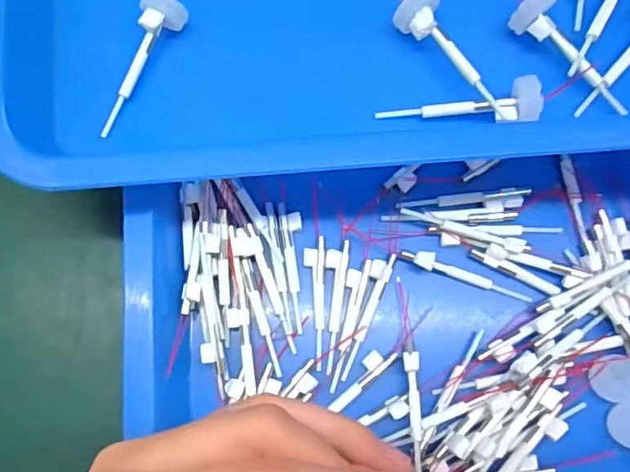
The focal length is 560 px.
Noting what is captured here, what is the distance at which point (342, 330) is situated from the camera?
26.0cm

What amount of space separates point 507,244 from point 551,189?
3.9cm

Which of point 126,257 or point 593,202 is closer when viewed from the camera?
point 126,257

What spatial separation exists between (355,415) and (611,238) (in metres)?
0.147

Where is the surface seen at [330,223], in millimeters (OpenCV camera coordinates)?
(6, -5, 271)

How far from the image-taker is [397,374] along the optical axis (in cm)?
25.5

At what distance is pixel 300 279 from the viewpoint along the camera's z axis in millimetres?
265

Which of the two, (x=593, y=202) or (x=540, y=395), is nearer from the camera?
(x=540, y=395)

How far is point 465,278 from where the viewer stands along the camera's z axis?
268 millimetres

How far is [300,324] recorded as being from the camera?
0.855 feet

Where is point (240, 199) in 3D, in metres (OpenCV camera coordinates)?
(-0.038, -0.016, 0.270)

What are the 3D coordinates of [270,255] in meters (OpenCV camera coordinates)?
(-0.023, 0.011, 0.264)

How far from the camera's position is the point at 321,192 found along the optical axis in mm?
272

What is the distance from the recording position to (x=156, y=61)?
0.256m

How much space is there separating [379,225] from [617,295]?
0.375ft

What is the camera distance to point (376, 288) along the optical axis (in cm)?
26.5

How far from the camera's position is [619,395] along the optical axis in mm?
259

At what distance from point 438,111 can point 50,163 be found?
0.539 feet

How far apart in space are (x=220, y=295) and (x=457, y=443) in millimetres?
124
